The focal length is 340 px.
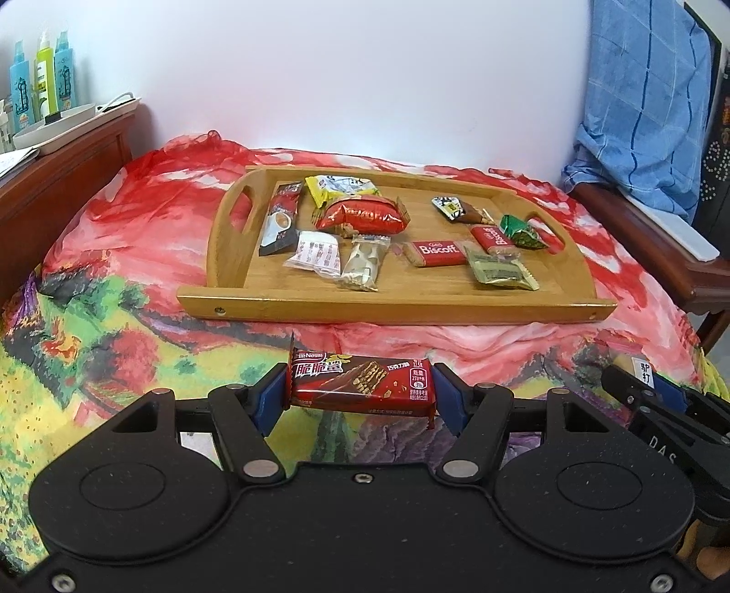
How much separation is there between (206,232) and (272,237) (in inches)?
3.53

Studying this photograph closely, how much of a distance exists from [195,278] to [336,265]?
124 millimetres

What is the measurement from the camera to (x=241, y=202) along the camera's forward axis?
35.4 cm

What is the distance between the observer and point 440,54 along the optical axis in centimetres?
53.1

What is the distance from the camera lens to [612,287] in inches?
13.44

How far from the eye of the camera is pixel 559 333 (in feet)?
0.85

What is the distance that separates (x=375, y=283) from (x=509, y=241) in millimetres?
171

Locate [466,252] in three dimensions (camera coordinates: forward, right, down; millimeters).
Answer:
(295, 93, -32)

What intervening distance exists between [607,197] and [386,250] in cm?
59.0

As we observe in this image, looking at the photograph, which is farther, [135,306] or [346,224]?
[346,224]

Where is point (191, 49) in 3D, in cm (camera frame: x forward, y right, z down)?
(47.8, -33.3, -46.2)

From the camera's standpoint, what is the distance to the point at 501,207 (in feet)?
1.42

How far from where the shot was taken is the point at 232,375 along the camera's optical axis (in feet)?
0.67

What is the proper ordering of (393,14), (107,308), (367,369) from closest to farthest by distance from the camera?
(367,369) < (107,308) < (393,14)

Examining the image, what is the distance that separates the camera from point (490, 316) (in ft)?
0.82

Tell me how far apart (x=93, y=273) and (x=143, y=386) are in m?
0.17

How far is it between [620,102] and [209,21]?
2.834 feet

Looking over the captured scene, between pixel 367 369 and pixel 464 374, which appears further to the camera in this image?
pixel 464 374

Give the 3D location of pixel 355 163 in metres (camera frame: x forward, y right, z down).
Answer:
(0.547, -0.013, -0.207)

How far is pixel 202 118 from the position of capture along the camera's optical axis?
0.58 m

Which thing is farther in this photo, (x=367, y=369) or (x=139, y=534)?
(x=367, y=369)

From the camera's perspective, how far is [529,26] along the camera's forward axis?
18.75 inches

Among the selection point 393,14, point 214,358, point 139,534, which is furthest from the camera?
point 393,14
